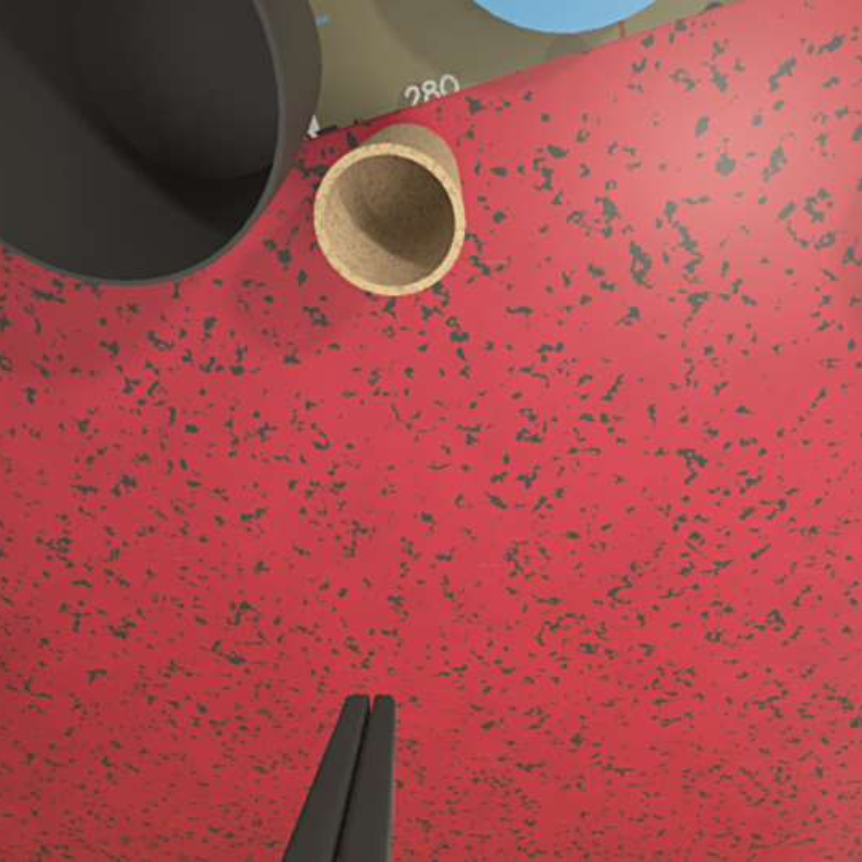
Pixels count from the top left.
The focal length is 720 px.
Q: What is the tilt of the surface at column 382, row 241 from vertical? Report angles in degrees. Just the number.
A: 4
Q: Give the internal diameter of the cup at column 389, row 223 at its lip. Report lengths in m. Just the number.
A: 0.044
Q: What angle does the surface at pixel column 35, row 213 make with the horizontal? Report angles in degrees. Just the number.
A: 87
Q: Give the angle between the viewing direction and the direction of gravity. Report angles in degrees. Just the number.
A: 32
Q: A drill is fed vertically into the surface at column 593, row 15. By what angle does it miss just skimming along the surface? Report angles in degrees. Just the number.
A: 90
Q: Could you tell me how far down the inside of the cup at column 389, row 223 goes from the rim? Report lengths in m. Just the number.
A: 0.056
